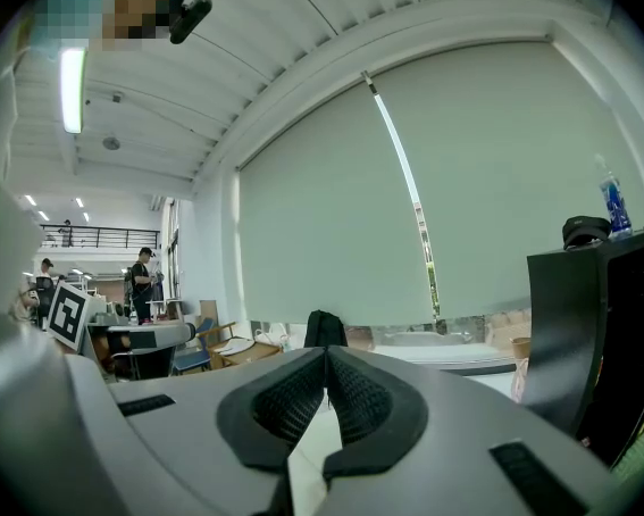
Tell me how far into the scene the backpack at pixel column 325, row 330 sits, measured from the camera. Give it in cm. It's roughly 106.8 centimeters from the lens.
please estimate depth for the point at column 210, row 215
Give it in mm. 1929 millimeters or so.
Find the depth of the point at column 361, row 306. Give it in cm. I'd say 101.5 centimeters.
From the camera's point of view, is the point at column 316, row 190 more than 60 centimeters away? Yes
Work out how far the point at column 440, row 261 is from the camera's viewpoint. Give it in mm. I'd estimate 760 millimeters.
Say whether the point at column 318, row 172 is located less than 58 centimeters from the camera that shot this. No
